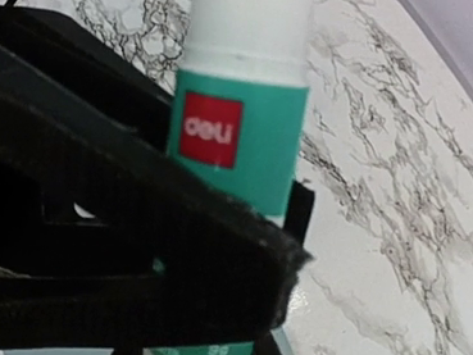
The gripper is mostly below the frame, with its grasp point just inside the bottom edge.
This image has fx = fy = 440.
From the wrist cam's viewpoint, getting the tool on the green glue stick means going up.
